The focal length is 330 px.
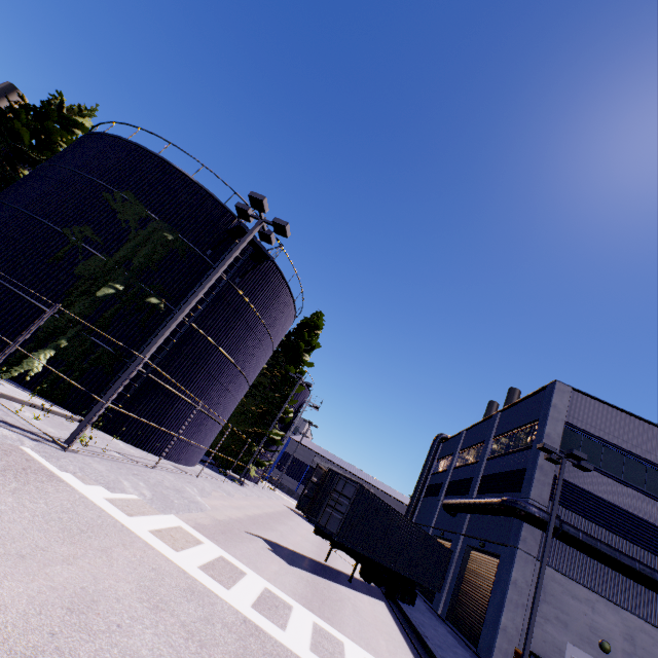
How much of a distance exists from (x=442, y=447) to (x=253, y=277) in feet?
110

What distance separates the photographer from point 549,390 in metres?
20.9

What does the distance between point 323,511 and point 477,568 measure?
13.3m

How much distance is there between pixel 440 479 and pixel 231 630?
34.7m

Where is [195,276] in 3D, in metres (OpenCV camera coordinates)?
(-6.82, -2.71, 16.84)

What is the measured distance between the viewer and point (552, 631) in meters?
15.2

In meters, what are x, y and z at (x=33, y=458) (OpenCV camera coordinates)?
(-6.81, 2.97, 7.58)

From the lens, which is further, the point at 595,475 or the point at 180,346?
the point at 595,475

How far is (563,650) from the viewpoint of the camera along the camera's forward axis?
49.0 feet

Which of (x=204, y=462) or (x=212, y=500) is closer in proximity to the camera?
(x=212, y=500)

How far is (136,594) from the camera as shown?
4.93 metres

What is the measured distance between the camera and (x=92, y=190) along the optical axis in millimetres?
15844

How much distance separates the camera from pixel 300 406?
41125 mm

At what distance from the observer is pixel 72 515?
6.09m

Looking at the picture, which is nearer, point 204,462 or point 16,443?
point 16,443

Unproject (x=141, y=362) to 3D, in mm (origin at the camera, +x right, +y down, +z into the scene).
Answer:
(-5725, 1020, 10039)

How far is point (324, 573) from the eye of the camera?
14.1 m

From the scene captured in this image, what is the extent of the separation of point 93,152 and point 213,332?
11.2m

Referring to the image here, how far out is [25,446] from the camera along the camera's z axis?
793cm

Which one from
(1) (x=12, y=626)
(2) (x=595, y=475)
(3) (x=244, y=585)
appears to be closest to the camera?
(1) (x=12, y=626)

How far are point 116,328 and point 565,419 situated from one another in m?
24.8

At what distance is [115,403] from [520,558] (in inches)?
811

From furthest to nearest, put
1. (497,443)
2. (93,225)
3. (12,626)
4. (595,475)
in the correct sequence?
(497,443), (595,475), (93,225), (12,626)
